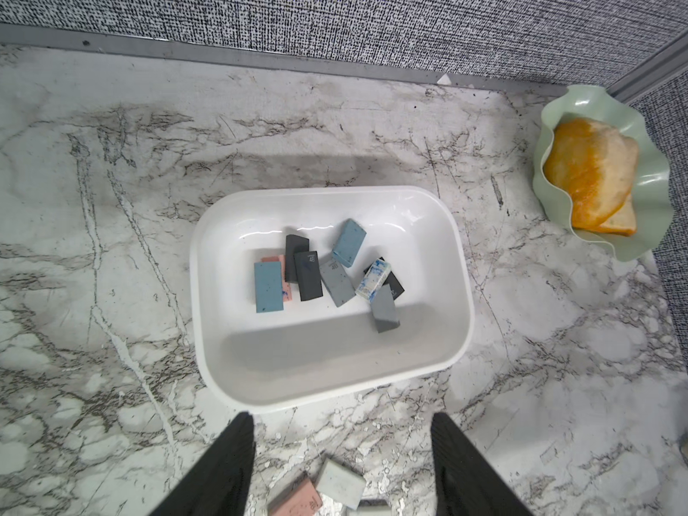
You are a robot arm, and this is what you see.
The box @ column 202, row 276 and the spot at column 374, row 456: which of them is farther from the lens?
the spot at column 374, row 456
